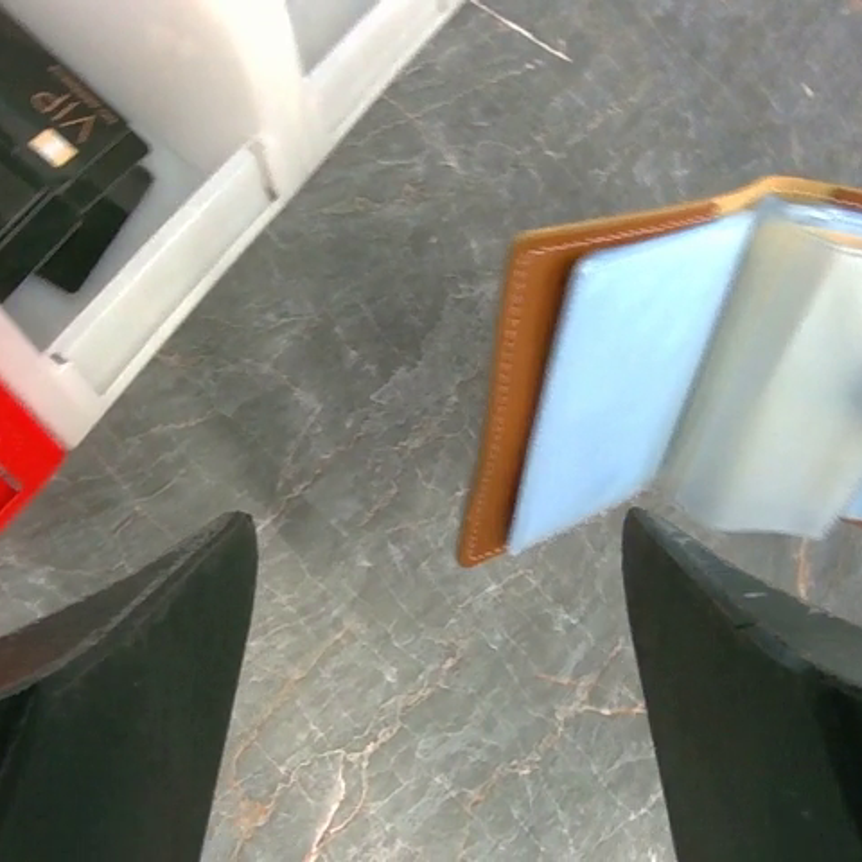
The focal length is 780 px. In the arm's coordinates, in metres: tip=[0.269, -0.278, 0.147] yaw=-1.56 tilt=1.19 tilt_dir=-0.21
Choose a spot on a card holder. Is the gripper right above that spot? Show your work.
Card holder: pixel (627, 295)
Where the gripper would land: (251, 574)
Error right in the image ≈ 0.048 m
Error up in the image ≈ 0.056 m
Image right, in the arm's axes = (cos(yaw), sin(yaw)) = (cos(-1.56), sin(-1.56)) = (0.011, -1.000)
Image up, in the arm's axes = (-sin(yaw), cos(yaw)) = (1.000, 0.011)
Move = error right * image right + error up * image up = 0.048 * (0.011, -1.000) + 0.056 * (1.000, 0.011) = (0.057, -0.047) m
Goal = tip + move = (0.269, -0.278) + (0.057, -0.047) = (0.326, -0.325) m
Distance to move = sqrt(0.057^2 + (-0.047)^2) = 0.074 m
Lined up (within 0.02 m)? 0.074 >= 0.02, so no
